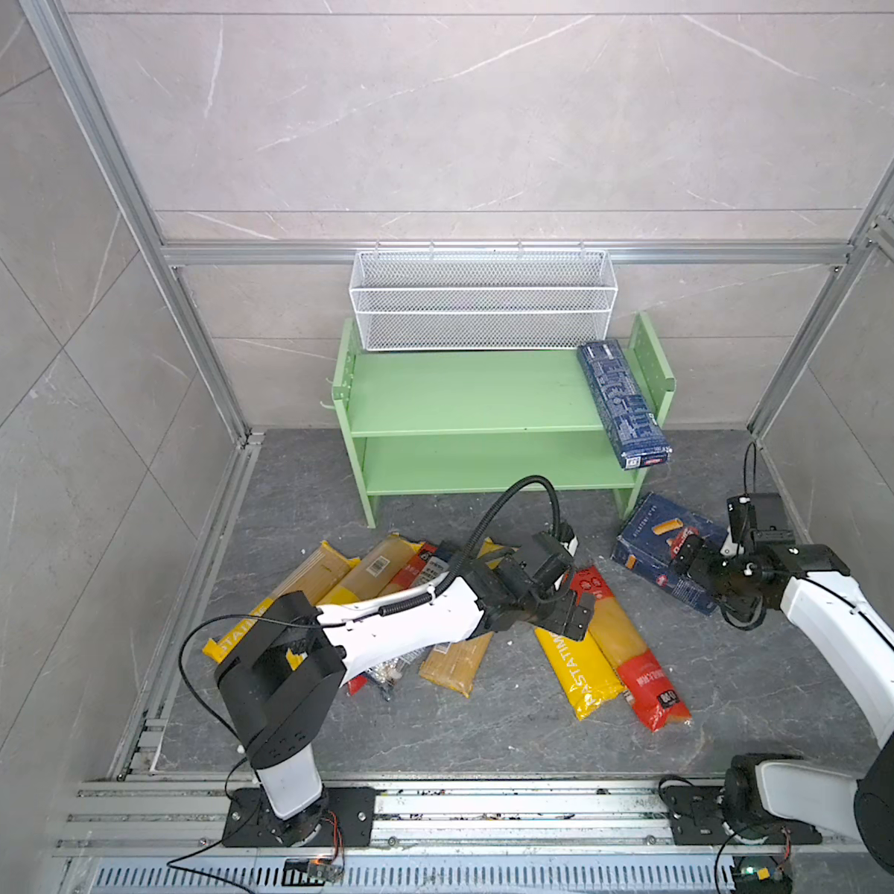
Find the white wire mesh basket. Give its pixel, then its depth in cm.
(476, 306), 101.9 cm
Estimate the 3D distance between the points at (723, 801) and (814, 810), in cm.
21.4
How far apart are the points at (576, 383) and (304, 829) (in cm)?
74.9
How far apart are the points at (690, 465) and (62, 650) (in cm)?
114.2
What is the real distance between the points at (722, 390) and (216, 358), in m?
1.072
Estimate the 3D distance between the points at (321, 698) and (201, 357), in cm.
85.4
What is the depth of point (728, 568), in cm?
72.5
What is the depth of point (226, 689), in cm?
47.9
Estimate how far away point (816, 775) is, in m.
0.560
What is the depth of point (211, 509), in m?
1.157
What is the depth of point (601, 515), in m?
1.080
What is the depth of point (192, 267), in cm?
96.8
